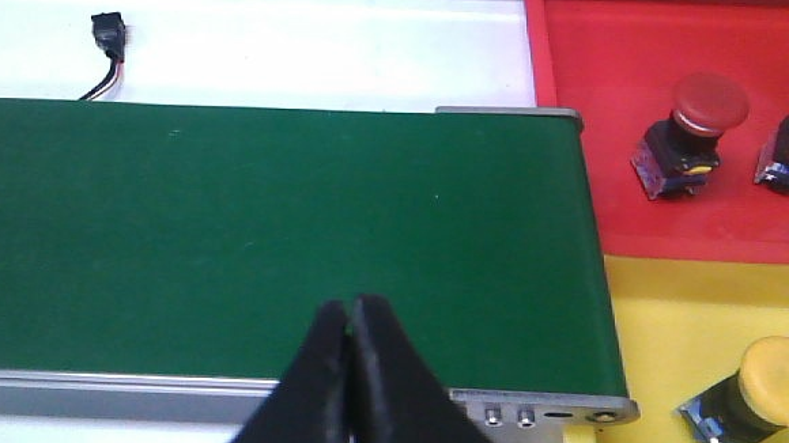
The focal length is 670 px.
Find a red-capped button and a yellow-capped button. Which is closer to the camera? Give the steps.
Red-capped button: at (712, 103), depth ≈ 35.6 cm
Yellow-capped button: at (763, 375), depth ≈ 27.4 cm
Compare the depths: 27.4 < 35.6
Closer to the camera: yellow-capped button
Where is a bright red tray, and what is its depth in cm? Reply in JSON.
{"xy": [623, 21], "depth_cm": 49.7}
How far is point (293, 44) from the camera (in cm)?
48.8
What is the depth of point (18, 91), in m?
0.462
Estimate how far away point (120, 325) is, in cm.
29.5
